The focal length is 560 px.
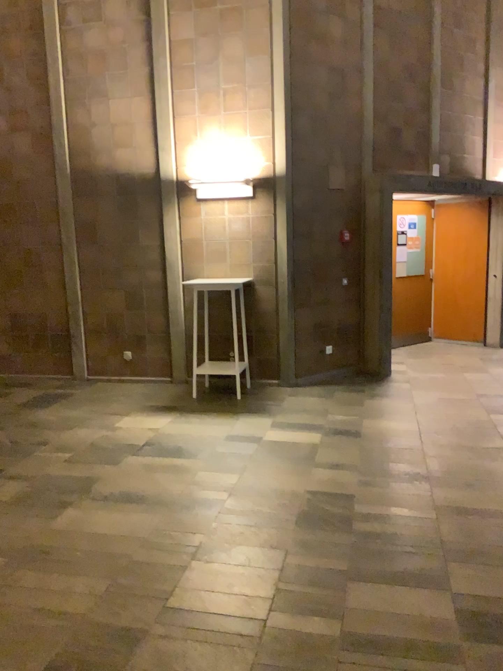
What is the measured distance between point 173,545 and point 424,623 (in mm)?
1261

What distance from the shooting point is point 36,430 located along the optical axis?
15.7 feet

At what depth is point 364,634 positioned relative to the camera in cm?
218

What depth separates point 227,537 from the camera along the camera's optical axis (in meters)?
2.93

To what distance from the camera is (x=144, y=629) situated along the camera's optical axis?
7.30ft

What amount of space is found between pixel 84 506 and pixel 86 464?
2.23 ft

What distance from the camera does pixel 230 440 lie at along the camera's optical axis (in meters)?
4.38

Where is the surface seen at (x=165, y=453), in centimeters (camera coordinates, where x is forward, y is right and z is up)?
(412, -63, -93)

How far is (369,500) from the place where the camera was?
3.32m

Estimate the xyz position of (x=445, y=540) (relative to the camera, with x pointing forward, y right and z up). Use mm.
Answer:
(2857, 1000, -1086)

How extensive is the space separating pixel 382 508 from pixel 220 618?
1292 mm

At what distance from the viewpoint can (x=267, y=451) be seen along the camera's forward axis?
4.15 meters

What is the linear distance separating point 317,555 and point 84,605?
1107 mm

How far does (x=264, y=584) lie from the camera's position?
253 centimetres

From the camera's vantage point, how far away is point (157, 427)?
4734 millimetres

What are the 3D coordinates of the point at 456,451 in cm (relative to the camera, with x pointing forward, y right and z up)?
(405, 149, -89)
